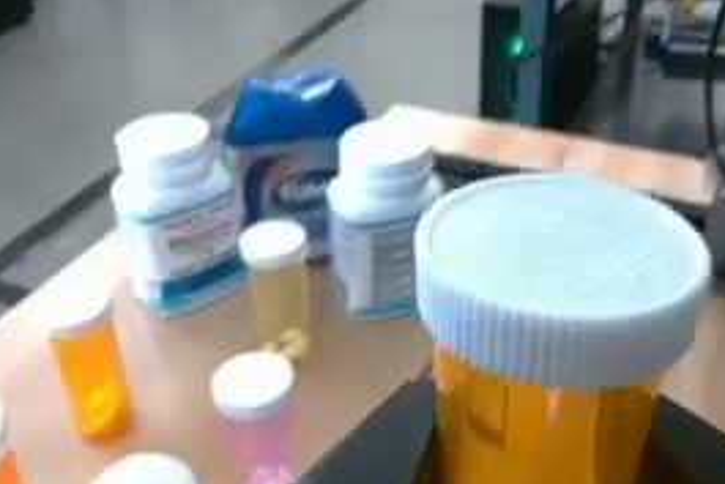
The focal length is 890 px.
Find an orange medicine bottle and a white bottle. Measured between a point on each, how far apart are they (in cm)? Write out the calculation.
Orange medicine bottle: at (559, 263), depth ≈ 8.4 cm
White bottle: at (176, 209), depth ≈ 38.8 cm
Difference across the image ≈ 13.6 cm
Depth difference = 38.8 - 8.4 = 30.4 cm
Distance = √(difference across the image² + depth difference²) = √(13.6² + 30.4²) = 33.3 cm
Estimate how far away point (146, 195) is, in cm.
38.5
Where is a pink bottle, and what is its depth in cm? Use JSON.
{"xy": [255, 375], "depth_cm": 29.9}
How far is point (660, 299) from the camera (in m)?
0.080
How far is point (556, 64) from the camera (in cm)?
189.2
